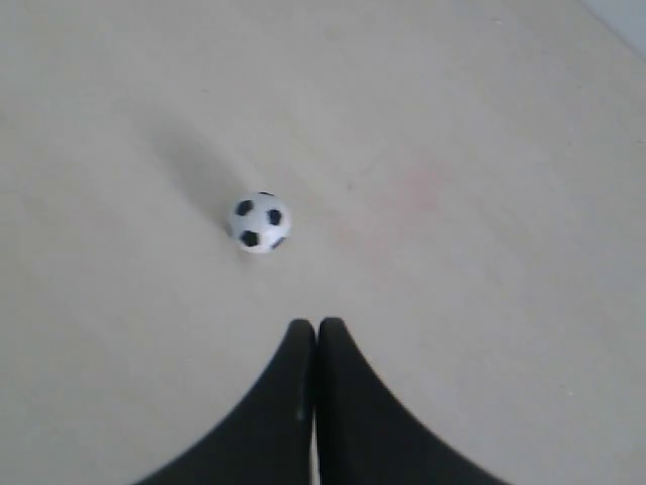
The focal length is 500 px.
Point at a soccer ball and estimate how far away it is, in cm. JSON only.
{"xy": [258, 219], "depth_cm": 26.9}
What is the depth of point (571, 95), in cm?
41.0
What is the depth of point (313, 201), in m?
0.32
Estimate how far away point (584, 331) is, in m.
0.33
